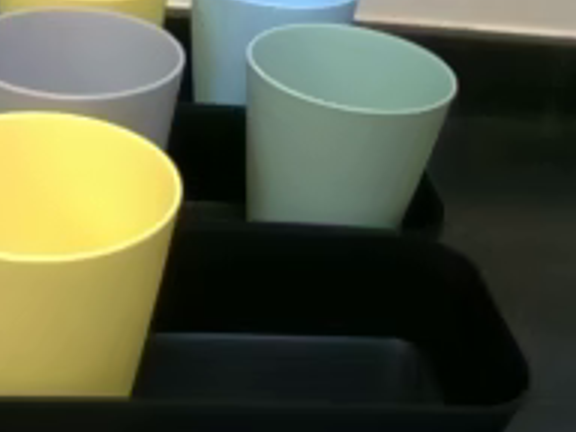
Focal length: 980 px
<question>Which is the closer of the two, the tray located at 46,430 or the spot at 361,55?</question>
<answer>The tray located at 46,430.</answer>
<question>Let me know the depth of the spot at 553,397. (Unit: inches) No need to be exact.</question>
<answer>14 in.</answer>
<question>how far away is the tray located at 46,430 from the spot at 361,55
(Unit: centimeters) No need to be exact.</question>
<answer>19 cm.</answer>
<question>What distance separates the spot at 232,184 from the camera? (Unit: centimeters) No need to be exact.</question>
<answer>40 cm.</answer>
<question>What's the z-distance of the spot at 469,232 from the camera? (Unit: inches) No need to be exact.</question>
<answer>17 in.</answer>
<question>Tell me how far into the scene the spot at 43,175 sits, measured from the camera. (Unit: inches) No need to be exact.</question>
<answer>11 in.</answer>
